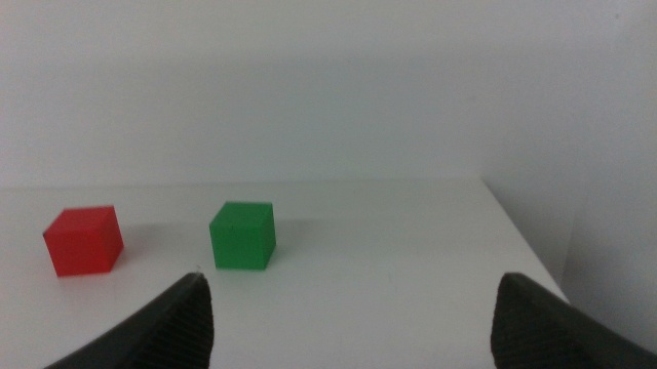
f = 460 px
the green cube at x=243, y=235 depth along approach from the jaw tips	0.302 metres
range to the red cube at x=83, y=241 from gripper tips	0.408 metres
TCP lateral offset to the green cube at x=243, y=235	Left by 0.087 metres
